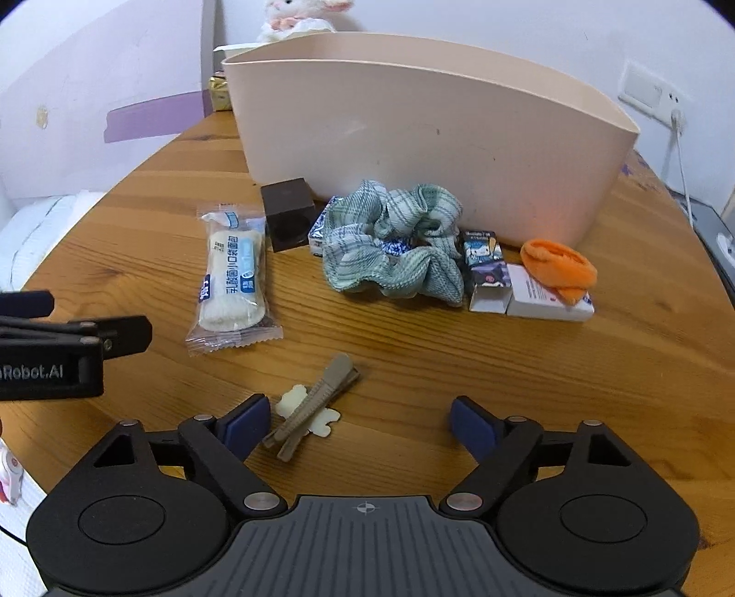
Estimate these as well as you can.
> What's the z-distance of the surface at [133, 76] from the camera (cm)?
48.4
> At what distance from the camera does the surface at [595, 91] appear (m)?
0.206
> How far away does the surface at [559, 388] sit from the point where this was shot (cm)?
16.7
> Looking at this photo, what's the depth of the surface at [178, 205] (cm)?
26.2
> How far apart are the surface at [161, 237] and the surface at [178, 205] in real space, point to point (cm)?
4.4
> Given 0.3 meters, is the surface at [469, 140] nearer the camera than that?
yes
